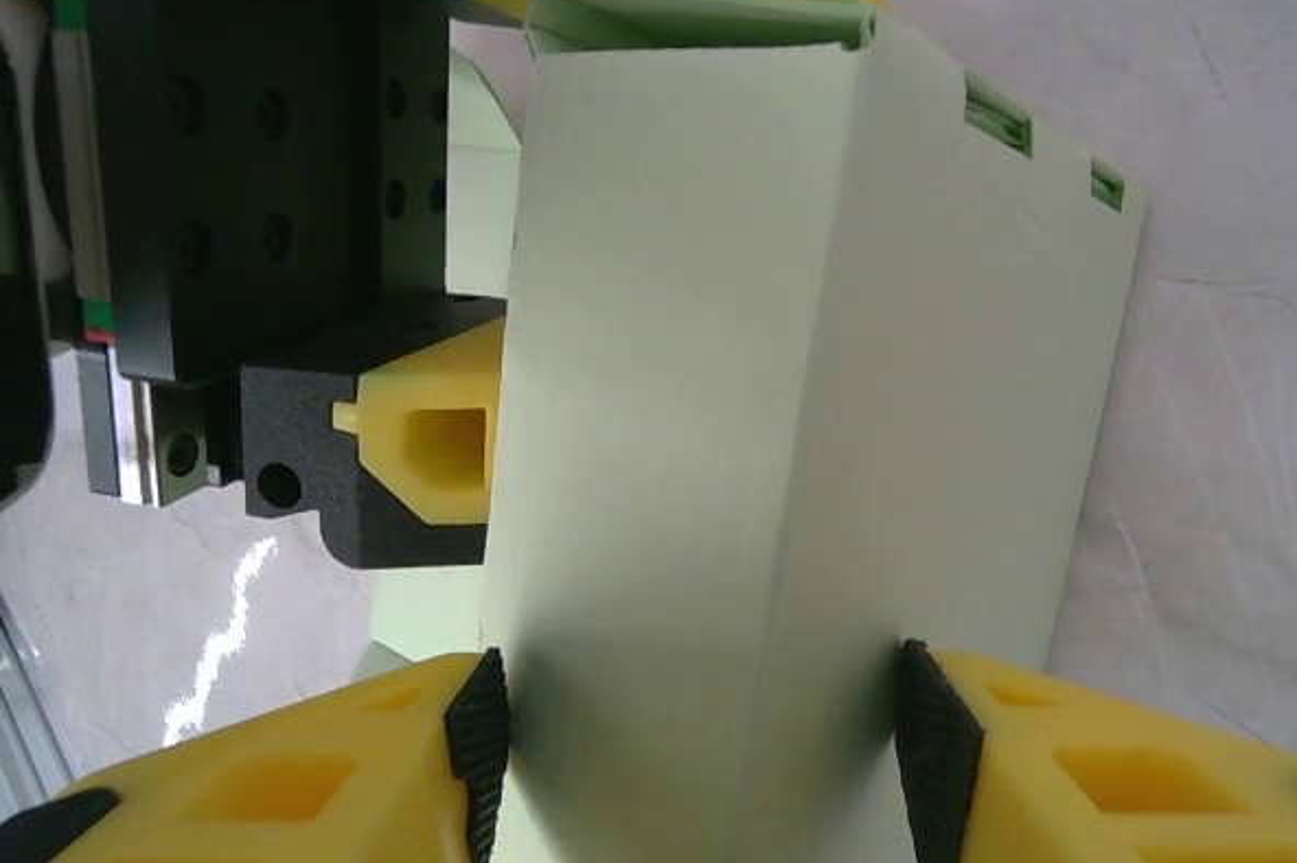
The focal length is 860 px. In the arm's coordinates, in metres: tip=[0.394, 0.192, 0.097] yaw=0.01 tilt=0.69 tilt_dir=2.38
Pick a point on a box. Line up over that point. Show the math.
Box: at (820, 283)
Spot straight below the gripper: (704, 700)
Offset right in the image ~ 0.018 m
Offset up in the image ~ 0.043 m
Image right, in the arm's axes = (cos(yaw), sin(yaw)) = (cos(0.01), sin(0.01)) = (1.000, 0.010)
Image up, in the arm's axes = (-sin(yaw), cos(yaw)) = (-0.010, 1.000)
Move = offset right * image right + offset up * image up = 0.018 * (1.000, 0.010) + 0.043 * (-0.010, 1.000) = (0.018, 0.043) m
Goal = tip + move = (0.394, 0.192) + (0.018, 0.043) = (0.412, 0.235) m
Length of the move = sqrt(0.018**2 + 0.043**2) = 0.047 m
Already lined up (within 0.02 m)? 0.047 >= 0.02, so no
